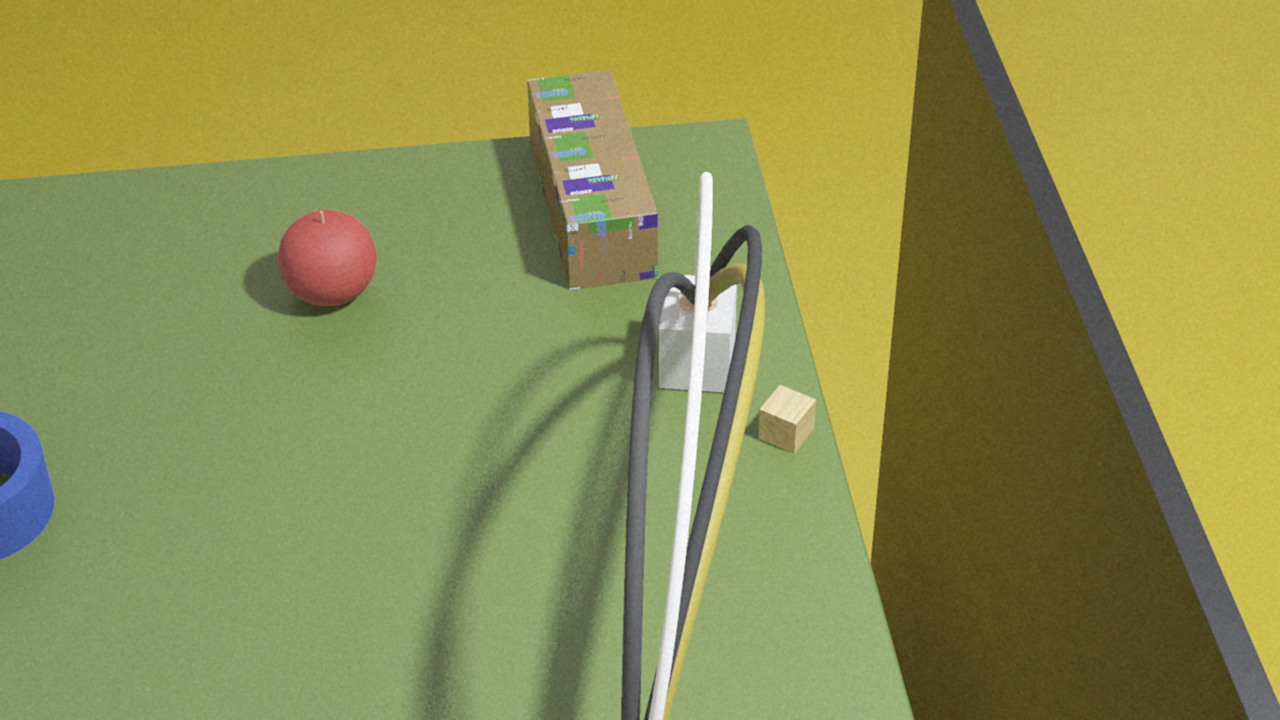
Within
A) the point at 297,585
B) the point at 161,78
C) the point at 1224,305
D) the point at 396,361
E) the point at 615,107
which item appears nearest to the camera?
the point at 297,585

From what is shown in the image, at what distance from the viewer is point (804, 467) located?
1.58 metres

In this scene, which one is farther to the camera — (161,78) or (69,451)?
(161,78)

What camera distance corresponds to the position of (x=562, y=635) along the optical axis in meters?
1.46

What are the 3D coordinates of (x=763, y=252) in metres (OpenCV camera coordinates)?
(0.096, -0.084, 1.749)

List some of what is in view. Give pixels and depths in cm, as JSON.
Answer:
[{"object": "box", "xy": [592, 180], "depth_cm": 171.3}]

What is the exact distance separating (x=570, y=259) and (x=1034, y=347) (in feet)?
1.16

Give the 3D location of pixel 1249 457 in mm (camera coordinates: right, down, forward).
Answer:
(699, 112, 2581)

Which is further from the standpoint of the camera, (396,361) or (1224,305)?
(1224,305)

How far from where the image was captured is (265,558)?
4.972 ft

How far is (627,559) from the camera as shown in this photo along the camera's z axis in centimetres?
123.1

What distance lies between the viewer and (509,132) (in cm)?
304.7

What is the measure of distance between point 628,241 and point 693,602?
1.555 feet

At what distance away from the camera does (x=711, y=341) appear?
159.8cm

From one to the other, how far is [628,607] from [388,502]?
1.211 ft

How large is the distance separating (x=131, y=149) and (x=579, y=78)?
1.37 meters

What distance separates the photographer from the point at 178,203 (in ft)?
5.90

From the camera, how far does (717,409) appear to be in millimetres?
1620
